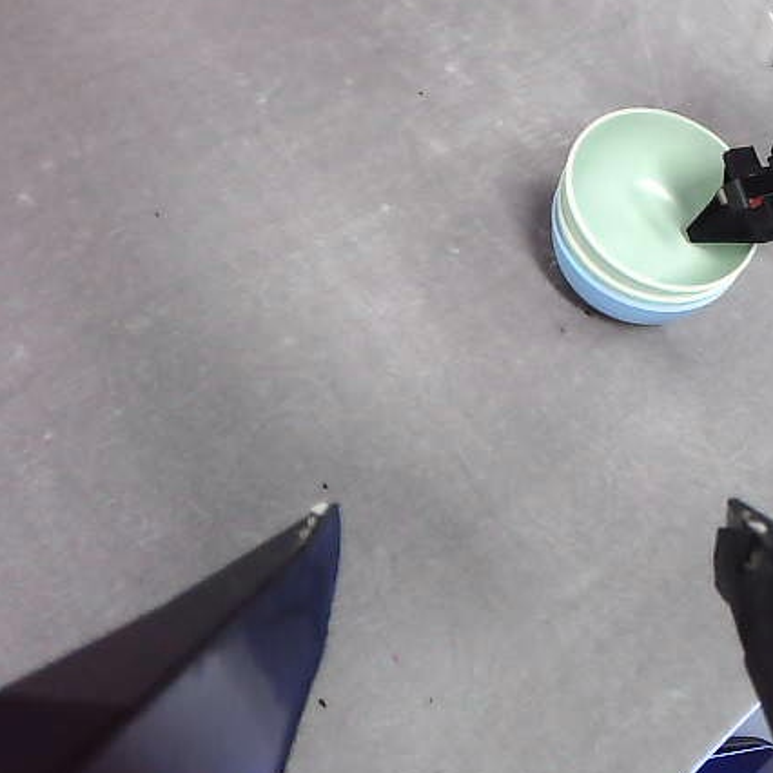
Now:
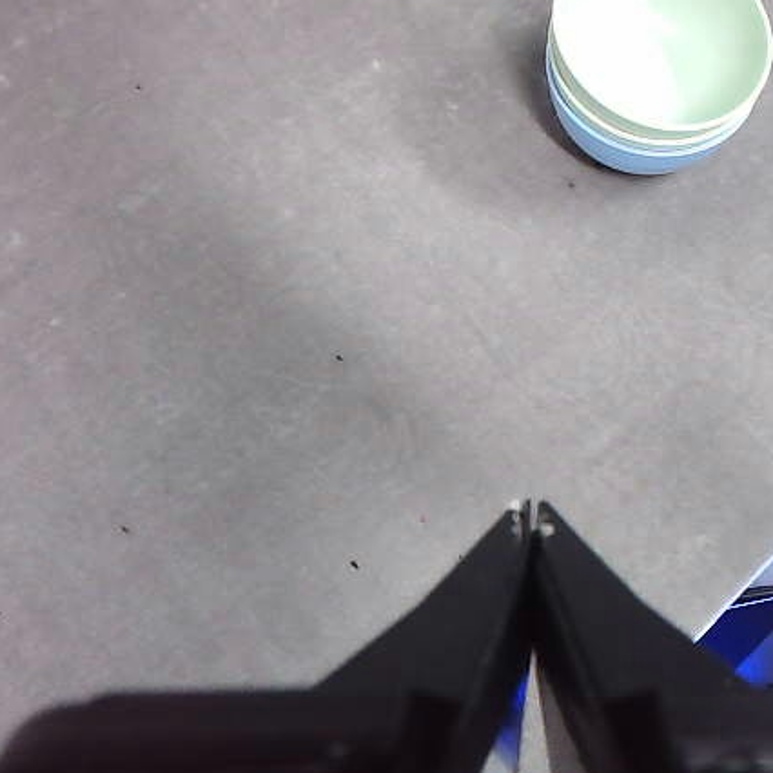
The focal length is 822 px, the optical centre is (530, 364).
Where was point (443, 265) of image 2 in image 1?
[435, 400]
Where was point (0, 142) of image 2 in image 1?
[17, 257]
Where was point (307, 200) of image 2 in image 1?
[308, 330]
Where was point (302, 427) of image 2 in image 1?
hidden
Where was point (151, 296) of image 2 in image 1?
[146, 415]
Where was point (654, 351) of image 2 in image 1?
[634, 496]
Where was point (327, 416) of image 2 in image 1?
hidden
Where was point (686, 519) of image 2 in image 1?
[661, 671]
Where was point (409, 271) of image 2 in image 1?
[401, 403]
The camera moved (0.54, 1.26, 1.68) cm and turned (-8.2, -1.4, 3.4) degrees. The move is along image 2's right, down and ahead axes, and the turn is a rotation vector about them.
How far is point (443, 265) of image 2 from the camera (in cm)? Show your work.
Same point in image 1: (435, 400)
Lens distortion: small
Without the rotation = (435, 400) rotated by (8.2, 1.4, -3.4) degrees = (454, 287)
Shift in y = 287 - 265 = 22 px
Pixels from centre = 287 - 364 = -77 px
Depth = (focal length · move down - pixels from centre · move ahead) / shift = (822 · 1.26 - (-77) · 1.68) / 22 = (1035.72 - (-129.36)) / 22 = 1165.08 / 22 = 53.0 cm
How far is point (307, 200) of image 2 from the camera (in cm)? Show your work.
Same point in image 1: (308, 330)
Lens distortion: small
Without the rotation = (308, 330) rotated by (8.2, 1.4, -3.4) degrees = (321, 224)
Shift in y = 224 - 200 = 24 px
Pixels from centre = 224 - 364 = -140 px
Depth = (focal length · move down - pixels from centre · move ahead) / shift = (822 · 1.26 - (-140) · 1.68) / 24 = (1035.72 - (-235.2)) / 24 = 1270.92 / 24 = 53.0 cm
